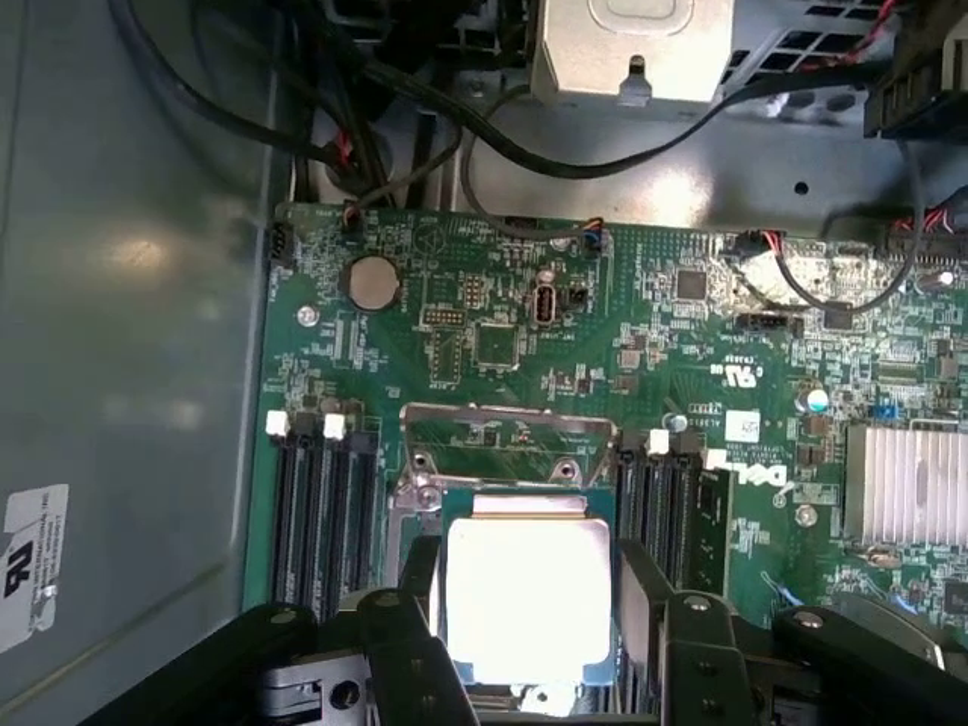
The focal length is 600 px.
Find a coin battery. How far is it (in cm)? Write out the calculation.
Position in the image: (374, 280)
Endpoints: (353, 260), (390, 305)
Apparent span = √((390 - 353)² + (305 - 260)²) = 58 px
Actual span ≈ 2.2 cm
Distance from the camera = focal length · actual span / apparent span = 600 · 2.2 / 58 = 22.8 cm
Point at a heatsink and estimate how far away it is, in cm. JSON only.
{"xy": [908, 486], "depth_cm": 21.8}
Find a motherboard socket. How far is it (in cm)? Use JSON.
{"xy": [427, 496], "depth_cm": 22.1}
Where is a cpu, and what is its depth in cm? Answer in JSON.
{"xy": [522, 598], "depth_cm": 14.1}
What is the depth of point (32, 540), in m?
0.116
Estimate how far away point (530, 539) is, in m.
0.143
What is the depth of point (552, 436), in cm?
22.8
